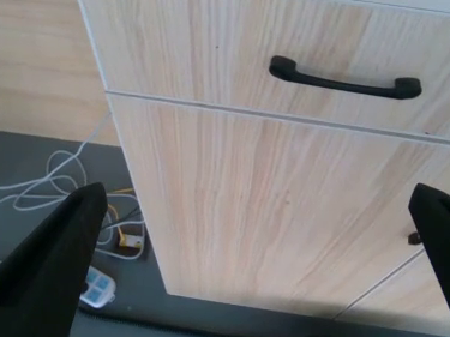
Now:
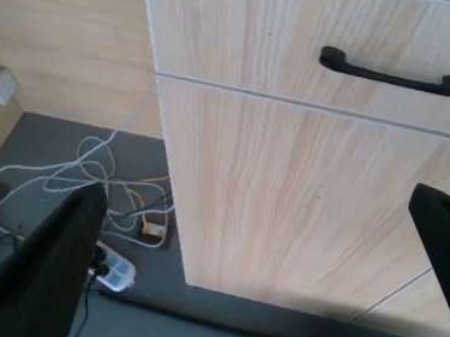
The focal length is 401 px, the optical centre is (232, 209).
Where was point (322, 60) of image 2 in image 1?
[272, 70]
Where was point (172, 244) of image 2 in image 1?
[149, 255]
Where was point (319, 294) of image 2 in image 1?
[300, 295]
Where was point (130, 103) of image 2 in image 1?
[96, 114]
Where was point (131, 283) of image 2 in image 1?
[111, 298]
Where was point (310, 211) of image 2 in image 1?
[280, 217]
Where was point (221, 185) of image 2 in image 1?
[188, 197]
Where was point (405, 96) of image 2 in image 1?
[359, 100]
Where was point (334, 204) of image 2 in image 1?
[303, 208]
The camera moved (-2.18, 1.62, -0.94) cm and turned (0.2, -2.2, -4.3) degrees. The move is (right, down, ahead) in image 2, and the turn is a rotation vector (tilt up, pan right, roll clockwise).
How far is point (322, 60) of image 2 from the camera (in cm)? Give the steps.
Match in image 1: (272, 70)
Lens distortion: small
Corrected for the turn = (272, 70) rotated by (-0.2, 2.2, 4.3) degrees = (298, 75)
Parallax in x = 298 - 322 = -24 px
Pixels from centre = 298 - 232 = 66 px
Depth = (focal length * move right - pixels from centre * move ahead) / parallax = (401 * (-2.18) - 66 * (-0.94)) / (-24) = (-874.18 - (-62.04)) / (-24) = -812.14 / (-24) = 33.8 cm
